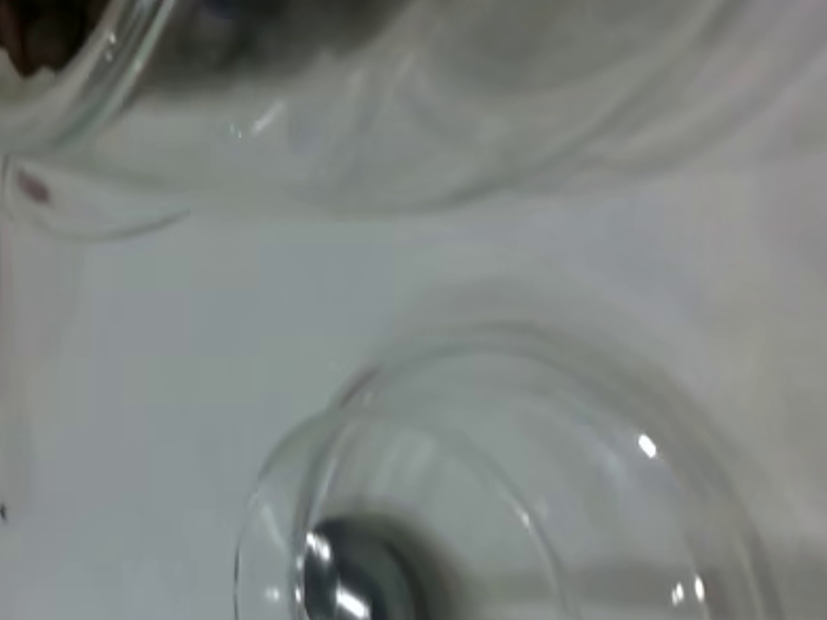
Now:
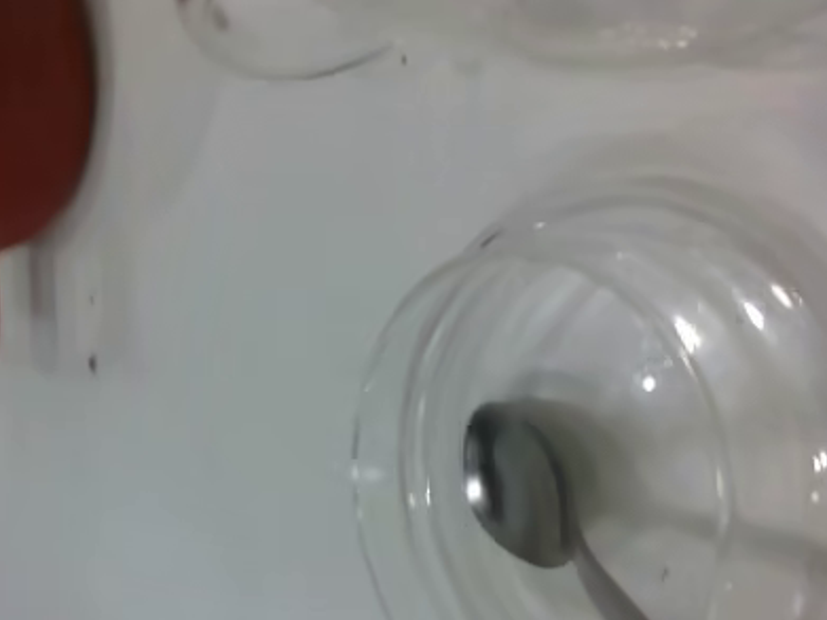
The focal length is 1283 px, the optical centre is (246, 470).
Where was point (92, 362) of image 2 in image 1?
[2, 509]
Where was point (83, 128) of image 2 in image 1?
out of view
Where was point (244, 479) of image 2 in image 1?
out of view
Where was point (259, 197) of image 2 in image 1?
[135, 340]
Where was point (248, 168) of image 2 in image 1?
[123, 311]
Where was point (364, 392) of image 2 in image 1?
[250, 530]
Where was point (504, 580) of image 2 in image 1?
out of view
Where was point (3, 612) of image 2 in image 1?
out of view
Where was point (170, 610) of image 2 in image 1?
out of view
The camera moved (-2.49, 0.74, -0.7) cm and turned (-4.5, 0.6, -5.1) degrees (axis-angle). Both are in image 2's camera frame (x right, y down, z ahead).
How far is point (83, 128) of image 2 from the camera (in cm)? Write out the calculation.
Match in image 1: out of view, so can't triangulate
Depth: about 31.8 cm
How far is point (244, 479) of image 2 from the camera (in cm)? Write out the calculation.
Match in image 1: out of view, so can't triangulate
Depth: about 28.8 cm
